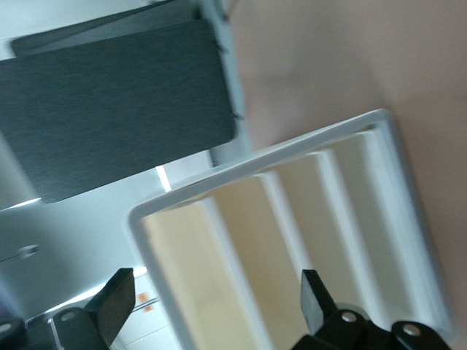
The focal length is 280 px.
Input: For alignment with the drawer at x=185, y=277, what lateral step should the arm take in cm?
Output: left by 3.4
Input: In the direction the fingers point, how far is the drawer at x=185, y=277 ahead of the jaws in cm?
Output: 8.6
